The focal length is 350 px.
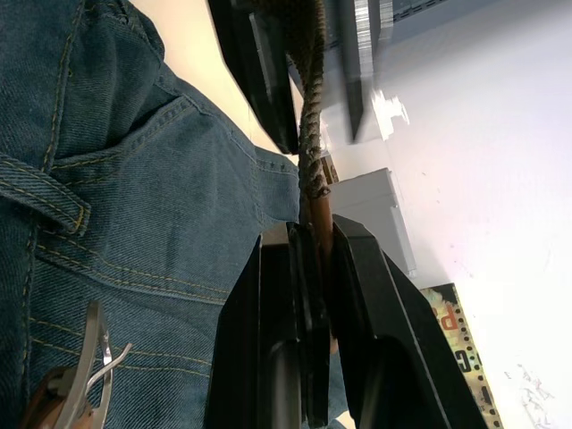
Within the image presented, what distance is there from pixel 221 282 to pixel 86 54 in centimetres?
14.9

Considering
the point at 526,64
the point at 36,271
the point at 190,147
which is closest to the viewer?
the point at 36,271

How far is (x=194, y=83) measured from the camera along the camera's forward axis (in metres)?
0.30

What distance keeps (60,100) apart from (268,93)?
9.4cm

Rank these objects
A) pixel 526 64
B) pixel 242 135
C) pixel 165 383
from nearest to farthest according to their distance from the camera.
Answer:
1. pixel 165 383
2. pixel 242 135
3. pixel 526 64

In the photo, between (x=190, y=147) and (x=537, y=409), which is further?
(x=537, y=409)

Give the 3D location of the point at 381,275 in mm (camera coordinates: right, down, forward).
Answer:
(18, 12, 66)

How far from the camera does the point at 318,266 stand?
7.2 centimetres

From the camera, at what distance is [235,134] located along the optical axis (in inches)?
12.46

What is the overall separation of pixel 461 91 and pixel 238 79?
81.4cm

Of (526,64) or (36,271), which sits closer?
(36,271)

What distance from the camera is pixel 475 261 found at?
2.029ft

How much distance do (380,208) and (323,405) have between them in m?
0.51

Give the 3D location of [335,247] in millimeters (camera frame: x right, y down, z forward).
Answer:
(10, 8, 75)

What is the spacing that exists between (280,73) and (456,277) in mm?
618

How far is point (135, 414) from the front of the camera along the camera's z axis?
0.469 feet

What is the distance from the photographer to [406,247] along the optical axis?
1.812 ft

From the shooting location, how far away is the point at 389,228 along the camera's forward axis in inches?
21.75

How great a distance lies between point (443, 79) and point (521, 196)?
31.9cm

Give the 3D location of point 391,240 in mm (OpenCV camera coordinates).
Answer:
(164, 49, 551)

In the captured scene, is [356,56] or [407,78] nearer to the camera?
[356,56]

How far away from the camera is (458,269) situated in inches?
24.42

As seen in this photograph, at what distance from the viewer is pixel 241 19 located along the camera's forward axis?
0.297 ft
